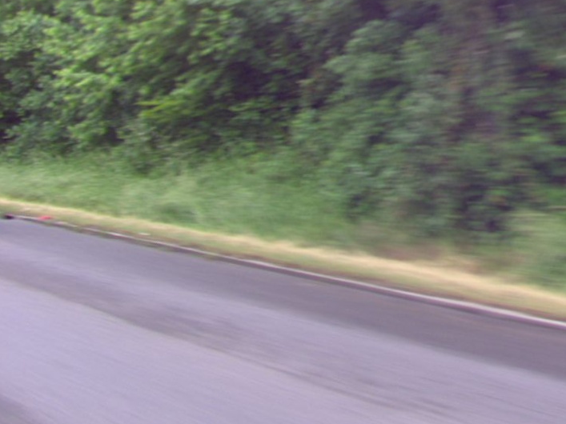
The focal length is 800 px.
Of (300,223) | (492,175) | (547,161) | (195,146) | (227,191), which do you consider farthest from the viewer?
(195,146)

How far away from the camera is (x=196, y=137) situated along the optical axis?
1935 cm

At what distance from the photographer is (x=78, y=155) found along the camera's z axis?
81.9ft

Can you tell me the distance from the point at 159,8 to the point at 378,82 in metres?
6.54

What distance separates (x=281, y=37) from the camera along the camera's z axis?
17030mm

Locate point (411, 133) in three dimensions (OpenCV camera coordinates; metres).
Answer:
(2.11, -1.25, 13.14)

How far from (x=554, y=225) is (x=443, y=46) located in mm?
4497

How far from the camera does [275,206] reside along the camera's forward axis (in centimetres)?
1456

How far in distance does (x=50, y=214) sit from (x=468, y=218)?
25.2ft

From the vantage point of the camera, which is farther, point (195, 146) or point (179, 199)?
point (195, 146)

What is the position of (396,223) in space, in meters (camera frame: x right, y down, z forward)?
(1.59, 0.17, 11.23)

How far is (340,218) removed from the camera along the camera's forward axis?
13.1m

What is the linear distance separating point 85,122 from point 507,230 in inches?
703

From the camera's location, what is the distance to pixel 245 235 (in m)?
13.5

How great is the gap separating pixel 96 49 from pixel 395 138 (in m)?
9.82

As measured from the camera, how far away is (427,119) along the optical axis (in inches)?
464

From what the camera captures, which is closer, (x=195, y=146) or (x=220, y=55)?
(x=220, y=55)

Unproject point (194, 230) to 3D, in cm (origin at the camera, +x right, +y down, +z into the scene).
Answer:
(-136, 27, 1374)

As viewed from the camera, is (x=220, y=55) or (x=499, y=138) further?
(x=220, y=55)

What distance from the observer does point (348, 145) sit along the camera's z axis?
1406cm

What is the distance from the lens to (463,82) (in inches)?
441

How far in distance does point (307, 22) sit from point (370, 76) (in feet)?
7.61

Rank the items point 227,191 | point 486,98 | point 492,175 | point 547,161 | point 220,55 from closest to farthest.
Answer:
point 547,161 < point 492,175 < point 486,98 < point 227,191 < point 220,55
